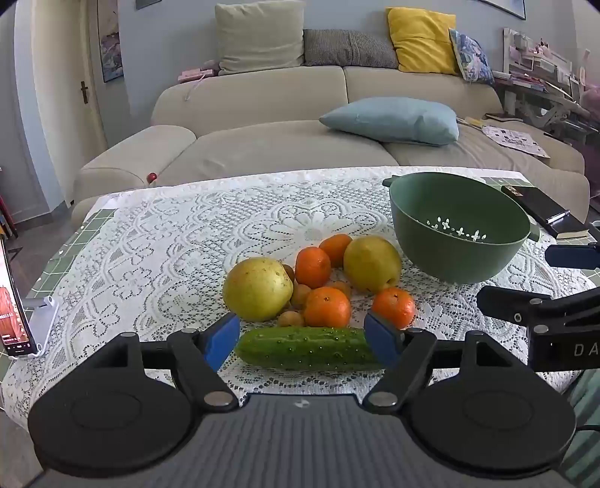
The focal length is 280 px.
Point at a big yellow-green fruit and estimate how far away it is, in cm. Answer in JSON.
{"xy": [257, 288], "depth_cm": 25.5}
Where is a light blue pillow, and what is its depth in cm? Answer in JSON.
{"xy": [384, 119], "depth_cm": 77.3}
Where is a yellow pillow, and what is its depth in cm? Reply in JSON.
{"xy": [419, 34], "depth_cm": 104.8}
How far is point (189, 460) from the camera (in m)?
0.037
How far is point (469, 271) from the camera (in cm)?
27.1
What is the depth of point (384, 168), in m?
0.630
